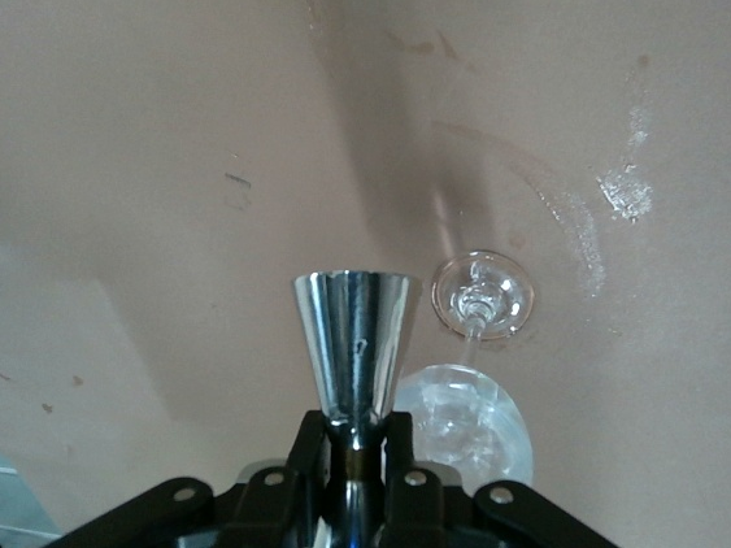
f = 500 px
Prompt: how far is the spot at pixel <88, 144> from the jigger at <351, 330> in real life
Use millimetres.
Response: Around 335mm.

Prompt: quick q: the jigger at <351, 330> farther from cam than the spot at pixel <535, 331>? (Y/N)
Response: N

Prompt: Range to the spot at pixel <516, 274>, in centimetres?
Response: 32.3cm.

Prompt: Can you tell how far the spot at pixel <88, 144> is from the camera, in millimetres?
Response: Approximately 383mm.

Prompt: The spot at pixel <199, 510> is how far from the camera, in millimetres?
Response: Around 110mm.

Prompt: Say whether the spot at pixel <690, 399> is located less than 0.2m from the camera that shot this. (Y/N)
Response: N

